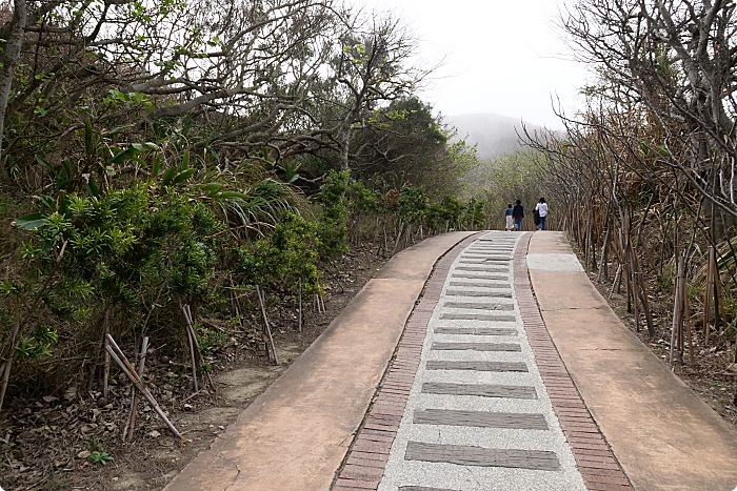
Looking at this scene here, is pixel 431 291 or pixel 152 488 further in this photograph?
pixel 431 291

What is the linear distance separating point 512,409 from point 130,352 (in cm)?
271

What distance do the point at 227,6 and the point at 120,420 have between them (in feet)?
23.4

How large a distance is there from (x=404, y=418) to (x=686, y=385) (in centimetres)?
209

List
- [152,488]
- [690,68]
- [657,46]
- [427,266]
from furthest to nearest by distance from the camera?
1. [427,266]
2. [657,46]
3. [690,68]
4. [152,488]

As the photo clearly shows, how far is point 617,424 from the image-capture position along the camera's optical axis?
3.14 m

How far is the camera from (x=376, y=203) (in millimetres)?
8445

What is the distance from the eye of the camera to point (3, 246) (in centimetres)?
404

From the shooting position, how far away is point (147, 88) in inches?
229

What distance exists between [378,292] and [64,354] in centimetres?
360

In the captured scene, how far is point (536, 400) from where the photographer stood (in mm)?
3527

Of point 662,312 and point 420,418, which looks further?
point 662,312

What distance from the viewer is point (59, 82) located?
534cm

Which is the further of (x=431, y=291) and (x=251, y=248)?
(x=431, y=291)

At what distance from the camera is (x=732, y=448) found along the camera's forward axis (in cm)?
284

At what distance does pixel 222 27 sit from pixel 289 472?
7013 mm

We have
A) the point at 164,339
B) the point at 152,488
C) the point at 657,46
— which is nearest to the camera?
the point at 152,488

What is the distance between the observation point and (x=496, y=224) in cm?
2214

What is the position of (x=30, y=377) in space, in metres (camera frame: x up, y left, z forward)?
(-0.79, 2.01, 3.08)

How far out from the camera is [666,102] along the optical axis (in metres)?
5.01

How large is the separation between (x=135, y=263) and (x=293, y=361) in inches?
73.6

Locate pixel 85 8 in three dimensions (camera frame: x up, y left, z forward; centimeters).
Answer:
(222, 265, 488)

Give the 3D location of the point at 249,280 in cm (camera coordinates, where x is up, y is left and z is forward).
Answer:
(-29, 101, 441)
